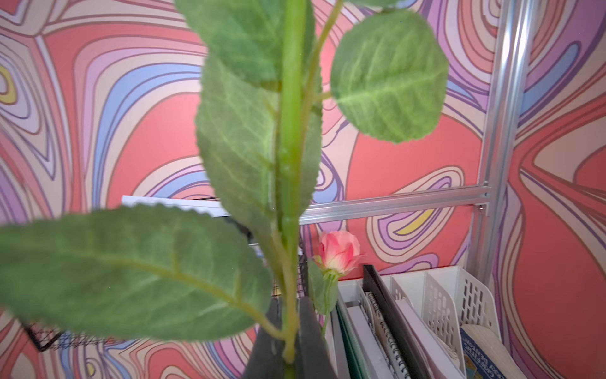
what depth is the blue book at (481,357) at 15.5 inches
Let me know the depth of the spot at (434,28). 15.6 inches
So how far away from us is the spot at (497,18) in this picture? 15.7 inches
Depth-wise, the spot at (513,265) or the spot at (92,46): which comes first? the spot at (92,46)
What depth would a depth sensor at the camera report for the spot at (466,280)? 19.2 inches
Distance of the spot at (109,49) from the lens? 14.6 inches
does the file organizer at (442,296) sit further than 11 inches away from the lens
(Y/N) Y
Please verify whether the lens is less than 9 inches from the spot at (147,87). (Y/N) N
